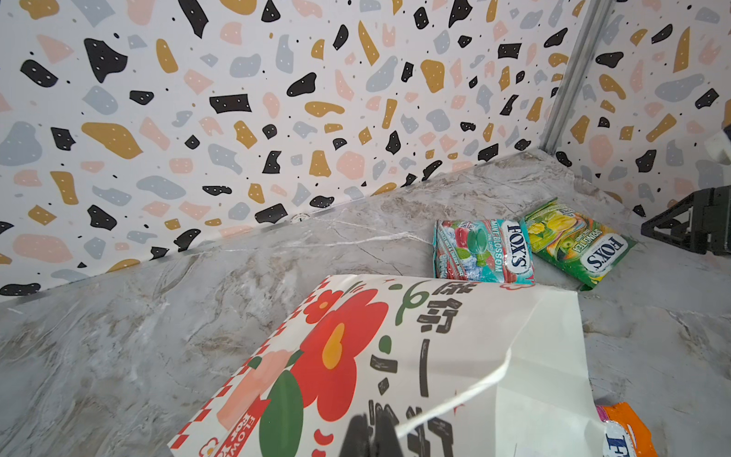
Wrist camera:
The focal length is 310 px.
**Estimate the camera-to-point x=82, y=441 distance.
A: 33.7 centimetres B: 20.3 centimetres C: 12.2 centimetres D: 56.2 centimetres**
A

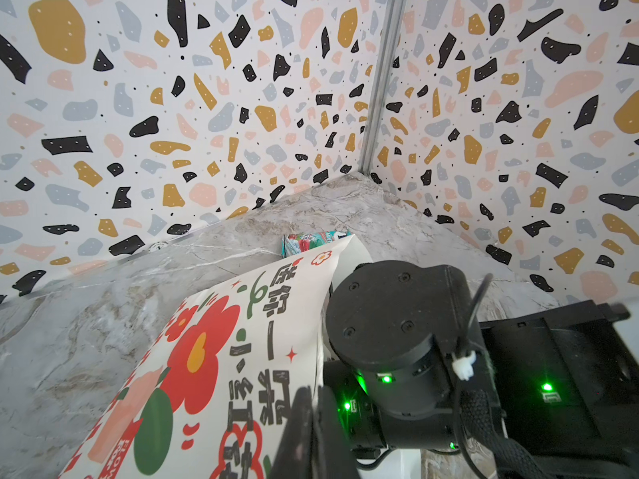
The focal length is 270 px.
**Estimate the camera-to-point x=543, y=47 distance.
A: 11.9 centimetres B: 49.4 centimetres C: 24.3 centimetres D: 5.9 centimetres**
B

